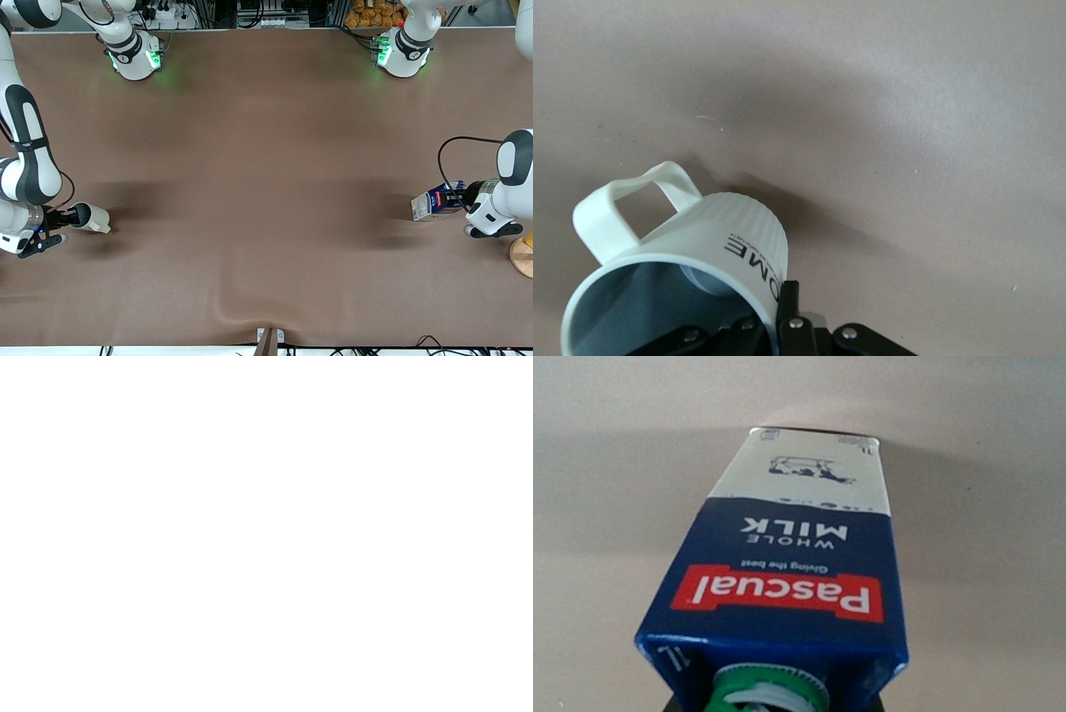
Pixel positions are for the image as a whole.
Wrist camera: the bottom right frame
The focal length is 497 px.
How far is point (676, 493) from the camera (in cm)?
31.3
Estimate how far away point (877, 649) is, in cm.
11.9
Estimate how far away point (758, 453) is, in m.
0.24
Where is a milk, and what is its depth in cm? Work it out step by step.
Position in the image: (795, 602)
Endpoints: (638, 645), (902, 613)
Size in the image = sqrt((902 - 638)^2 + (645 - 613)^2) = 266 px
True size: about 6.7 cm
Distance = focal length * true size / size in the image = 497 * 6.7 / 266 = 12.5 cm
